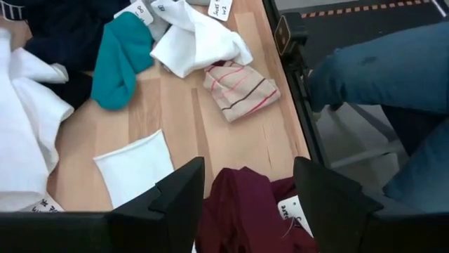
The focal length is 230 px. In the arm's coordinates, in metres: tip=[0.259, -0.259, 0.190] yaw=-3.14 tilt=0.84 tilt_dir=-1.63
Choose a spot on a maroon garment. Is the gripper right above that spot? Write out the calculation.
Maroon garment: pixel (243, 228)
Where the gripper would land: (227, 212)
Offset right in the image ≈ 0.015 m
Offset up in the image ≈ -0.017 m
Image right, in the arm's axes = (cos(yaw), sin(yaw)) = (cos(-3.14), sin(-3.14)) = (-1.000, -0.002)
Image up, in the arm's axes = (-sin(yaw), cos(yaw)) = (0.002, -1.000)
Move = offset right · image right + offset up · image up = 0.015 · (-1.000, -0.002) + (-0.017) · (0.002, -1.000) = (-0.015, 0.017) m
Target = tip + move = (0.259, -0.259) + (-0.015, 0.017) = (0.244, -0.242) m
Distance to move = √((-0.015)² + 0.017²) = 0.023 m
Lined up (within 0.02 m)? 0.023 ≥ 0.02, so no
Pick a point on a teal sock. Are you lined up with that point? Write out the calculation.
Teal sock: pixel (123, 59)
Where the gripper would land: (227, 212)
Offset right in the image ≈ -0.148 m
Offset up in the image ≈ 0.202 m
Image right, in the arm's axes = (cos(yaw), sin(yaw)) = (cos(-3.14), sin(-3.14)) = (-1.000, -0.002)
Image up, in the arm's axes = (-sin(yaw), cos(yaw)) = (0.002, -1.000)
Move = offset right · image right + offset up · image up = -0.148 · (-1.000, -0.002) + 0.202 · (0.002, -1.000) = (0.148, -0.202) m
Target = tip + move = (0.259, -0.259) + (0.148, -0.202) = (0.407, -0.461) m
Distance to move = √(0.148² + (-0.202)²) = 0.250 m
Lined up (within 0.02 m)? 0.250 ≥ 0.02, so no
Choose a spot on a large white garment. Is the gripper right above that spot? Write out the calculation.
Large white garment: pixel (35, 111)
Where the gripper would land: (227, 212)
Offset right in the image ≈ -0.228 m
Offset up in the image ≈ 0.106 m
Image right, in the arm's axes = (cos(yaw), sin(yaw)) = (cos(-3.14), sin(-3.14)) = (-1.000, -0.002)
Image up, in the arm's axes = (-sin(yaw), cos(yaw)) = (0.002, -1.000)
Move = offset right · image right + offset up · image up = -0.228 · (-1.000, -0.002) + 0.106 · (0.002, -1.000) = (0.228, -0.106) m
Target = tip + move = (0.259, -0.259) + (0.228, -0.106) = (0.487, -0.365) m
Distance to move = √(0.228² + (-0.106)²) = 0.251 m
Lined up (within 0.02 m)? 0.251 ≥ 0.02, so no
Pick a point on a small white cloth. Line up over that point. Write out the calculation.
Small white cloth: pixel (198, 43)
Where the gripper would land: (227, 212)
Offset right in the image ≈ -0.041 m
Offset up in the image ≈ 0.206 m
Image right, in the arm's axes = (cos(yaw), sin(yaw)) = (cos(-3.14), sin(-3.14)) = (-1.000, -0.002)
Image up, in the arm's axes = (-sin(yaw), cos(yaw)) = (0.002, -1.000)
Move = offset right · image right + offset up · image up = -0.041 · (-1.000, -0.002) + 0.206 · (0.002, -1.000) = (0.041, -0.206) m
Target = tip + move = (0.259, -0.259) + (0.041, -0.206) = (0.300, -0.465) m
Distance to move = √(0.041² + (-0.206)²) = 0.210 m
Lined up to begin with (within 0.02 m)? 0.210 ≥ 0.02, so no
